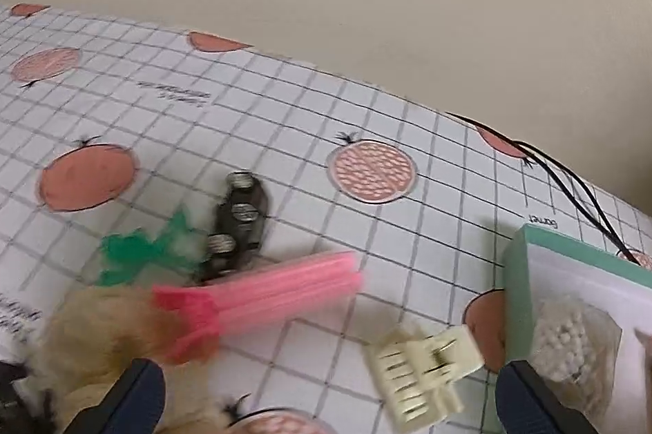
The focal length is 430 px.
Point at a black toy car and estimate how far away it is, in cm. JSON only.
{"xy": [235, 237], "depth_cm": 20.5}
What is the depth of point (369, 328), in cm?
22.6
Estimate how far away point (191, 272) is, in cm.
22.1
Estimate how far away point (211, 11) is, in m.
0.416
